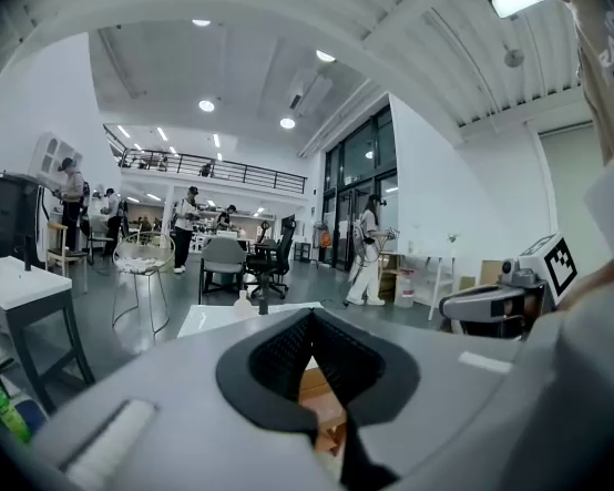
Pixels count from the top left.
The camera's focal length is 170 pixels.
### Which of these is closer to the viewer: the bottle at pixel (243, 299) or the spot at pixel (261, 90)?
Going with the bottle at pixel (243, 299).

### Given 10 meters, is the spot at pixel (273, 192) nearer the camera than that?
yes

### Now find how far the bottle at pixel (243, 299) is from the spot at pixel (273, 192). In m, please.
Roughly 6.04 meters.

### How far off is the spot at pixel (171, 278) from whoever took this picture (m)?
Maybe 2.38 meters.

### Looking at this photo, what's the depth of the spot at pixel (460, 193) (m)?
Roughly 1.85 meters from the viewpoint.

